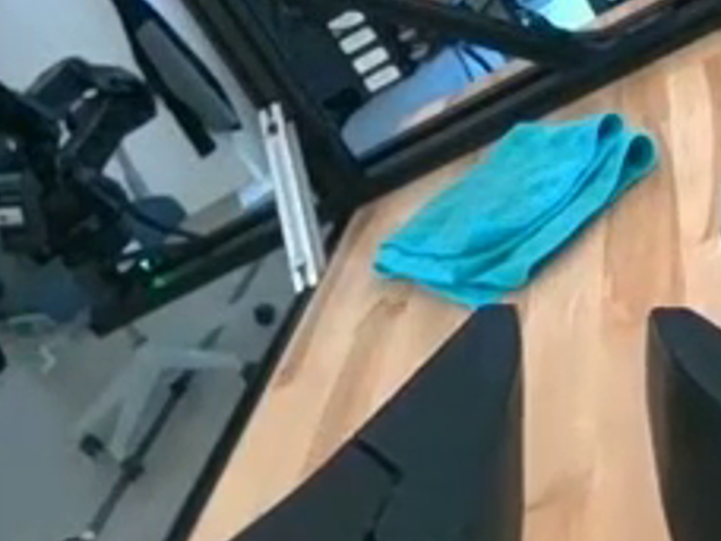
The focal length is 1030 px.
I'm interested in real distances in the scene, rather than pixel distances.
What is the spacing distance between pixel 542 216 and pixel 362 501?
525 millimetres

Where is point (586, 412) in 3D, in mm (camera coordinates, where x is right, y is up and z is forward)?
(95, -59, 426)

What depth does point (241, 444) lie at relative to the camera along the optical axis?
603 millimetres

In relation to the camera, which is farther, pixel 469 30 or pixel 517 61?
pixel 517 61

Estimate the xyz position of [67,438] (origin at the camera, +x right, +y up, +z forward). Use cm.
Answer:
(-91.6, -52.6, 353.1)

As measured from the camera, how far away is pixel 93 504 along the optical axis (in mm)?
2969

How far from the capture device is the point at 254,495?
54.5 cm

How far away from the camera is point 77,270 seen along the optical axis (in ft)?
3.093

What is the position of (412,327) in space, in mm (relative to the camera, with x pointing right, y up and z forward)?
(32, -31, 594)

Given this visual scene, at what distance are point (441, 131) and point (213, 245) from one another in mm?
232

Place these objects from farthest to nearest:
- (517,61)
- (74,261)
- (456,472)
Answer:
1. (74,261)
2. (517,61)
3. (456,472)

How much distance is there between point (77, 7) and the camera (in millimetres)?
4242

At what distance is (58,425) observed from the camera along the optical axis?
371.5cm

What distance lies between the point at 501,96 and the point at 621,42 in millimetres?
115

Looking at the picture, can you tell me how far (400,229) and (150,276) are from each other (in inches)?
11.85

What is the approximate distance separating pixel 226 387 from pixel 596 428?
9.092 feet

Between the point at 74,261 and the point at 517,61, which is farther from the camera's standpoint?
the point at 74,261

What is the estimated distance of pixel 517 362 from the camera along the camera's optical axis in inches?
3.57

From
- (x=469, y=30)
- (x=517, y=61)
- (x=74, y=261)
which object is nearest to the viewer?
(x=469, y=30)

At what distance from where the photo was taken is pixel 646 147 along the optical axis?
0.579 meters

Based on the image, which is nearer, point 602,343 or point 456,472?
point 456,472

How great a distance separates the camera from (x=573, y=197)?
58.0 centimetres

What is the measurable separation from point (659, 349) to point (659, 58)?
2.176ft
